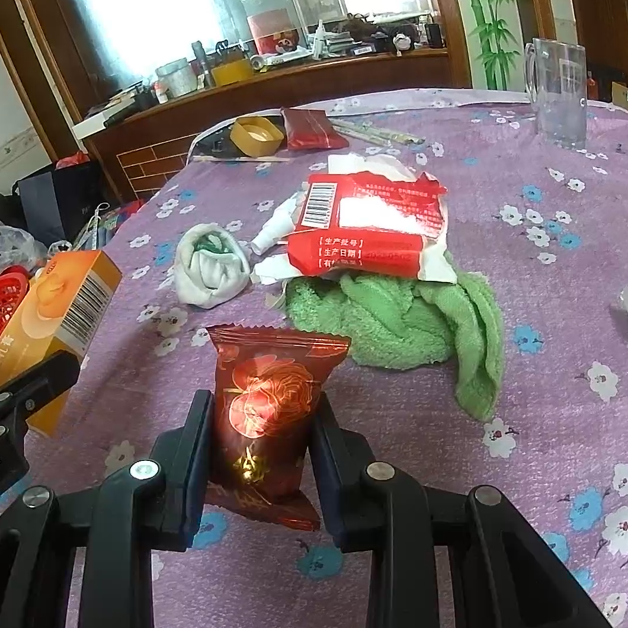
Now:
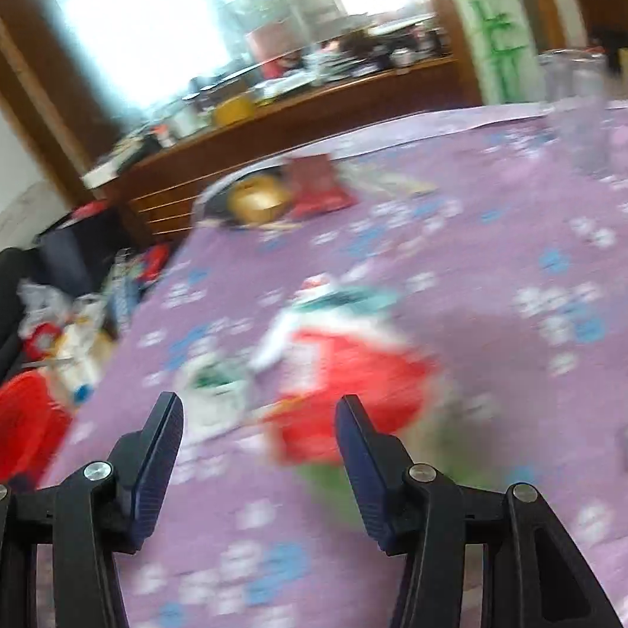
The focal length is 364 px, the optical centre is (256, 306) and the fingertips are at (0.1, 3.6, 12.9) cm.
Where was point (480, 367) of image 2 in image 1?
[468, 254]
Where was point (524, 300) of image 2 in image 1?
[505, 215]
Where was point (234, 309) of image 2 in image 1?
[225, 216]
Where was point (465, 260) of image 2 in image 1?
[450, 186]
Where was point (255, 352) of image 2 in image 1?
[249, 241]
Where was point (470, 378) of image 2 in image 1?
[459, 260]
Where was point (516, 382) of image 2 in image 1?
[503, 266]
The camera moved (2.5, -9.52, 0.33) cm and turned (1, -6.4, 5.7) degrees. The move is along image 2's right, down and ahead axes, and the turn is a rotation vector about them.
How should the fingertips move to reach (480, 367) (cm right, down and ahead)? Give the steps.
Match in image 1: (468, 254)
Lens distortion: too large to triangulate
Estimated depth ≈ 21.7 cm
Right of the camera ≈ 15.6 cm
Down from the camera ≈ 4.3 cm
From the fingertips = (right, down, depth) - fingertips = (15.6, 4.3, 21.7) - (0.1, 3.6, 12.9) = (15.5, 0.7, 8.8) cm
Is that point where the fingertips would close? no
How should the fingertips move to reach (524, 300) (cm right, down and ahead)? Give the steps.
Match in image 1: (505, 215)
Lens distortion: too large to triangulate
Estimated depth ≈ 23.2 cm
Right of the camera ≈ 21.2 cm
Down from the camera ≈ -0.5 cm
From the fingertips = (right, down, depth) - fingertips = (21.2, -0.5, 23.2) - (0.1, 3.6, 12.9) = (21.1, -4.1, 10.3) cm
Is that point where the fingertips would close? no
